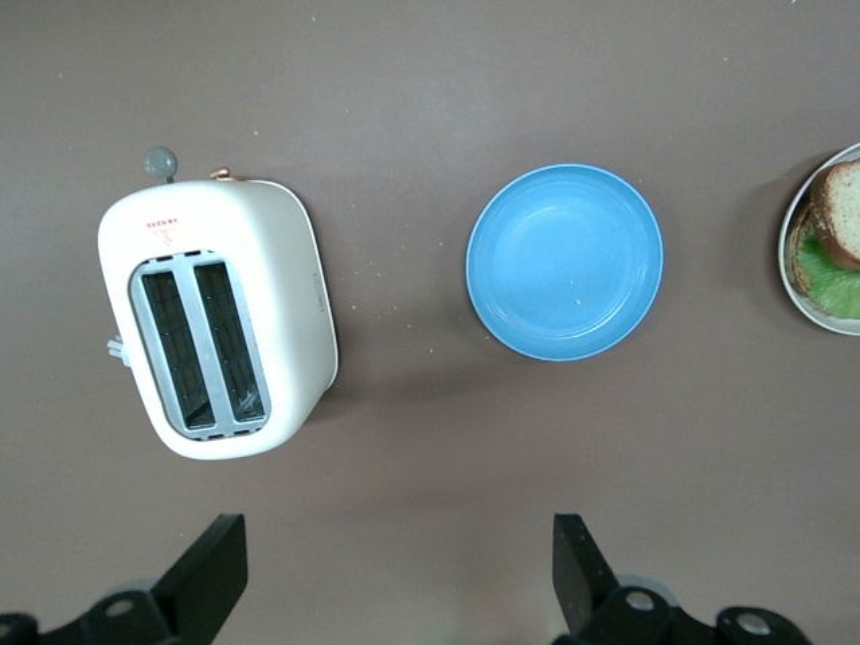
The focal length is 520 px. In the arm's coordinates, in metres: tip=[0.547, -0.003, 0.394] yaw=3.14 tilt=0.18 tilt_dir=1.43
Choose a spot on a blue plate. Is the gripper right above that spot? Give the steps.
Blue plate: at (566, 247)
Spot straight below the gripper: (433, 286)
Gap right in the picture ≈ 0.138 m
Gap up in the picture ≈ 0.039 m
Picture right, in the arm's axes = (cos(yaw), sin(yaw)) = (cos(3.14), sin(3.14)) = (-1.000, 0.002)
Picture up, in the arm's axes = (-sin(yaw), cos(yaw)) = (-0.002, -1.000)
Move = gap right × picture right + gap up × picture up = 0.138 × (-1.000, 0.002) + 0.039 × (-0.002, -1.000) = (-0.138, -0.039) m
Goal = tip + move = (0.547, -0.003) + (-0.138, -0.039) = (0.409, -0.042) m
Length of the move = √((-0.138)² + (-0.039)²) = 0.143 m
Lined up (within 0.02 m)? 0.143 ≥ 0.02, so no
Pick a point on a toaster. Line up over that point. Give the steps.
Toaster: at (212, 268)
Spot straight below the gripper: (433, 286)
Gap right in the picture ≈ -0.171 m
Gap up in the picture ≈ 0.044 m
Picture right, in the arm's axes = (cos(yaw), sin(yaw)) = (cos(3.14), sin(3.14)) = (-1.000, 0.002)
Picture up, in the arm's axes = (-sin(yaw), cos(yaw)) = (-0.002, -1.000)
Move = gap right × picture right + gap up × picture up = -0.171 × (-1.000, 0.002) + 0.044 × (-0.002, -1.000) = (0.171, -0.044) m
Goal = tip + move = (0.547, -0.003) + (0.171, -0.044) = (0.718, -0.047) m
Length of the move = √(0.171² + (-0.044)²) = 0.177 m
Lined up to begin with (within 0.02 m)? 0.177 ≥ 0.02, so no
